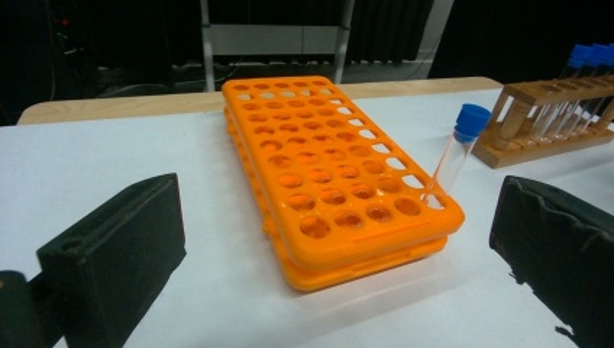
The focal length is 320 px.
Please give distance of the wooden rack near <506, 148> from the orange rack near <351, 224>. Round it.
About 26 centimeters, straight-line.
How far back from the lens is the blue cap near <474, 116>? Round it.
Close to 17 centimeters.
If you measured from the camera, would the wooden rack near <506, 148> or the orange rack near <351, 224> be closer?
The orange rack sits closer.
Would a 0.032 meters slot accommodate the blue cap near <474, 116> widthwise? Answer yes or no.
Yes
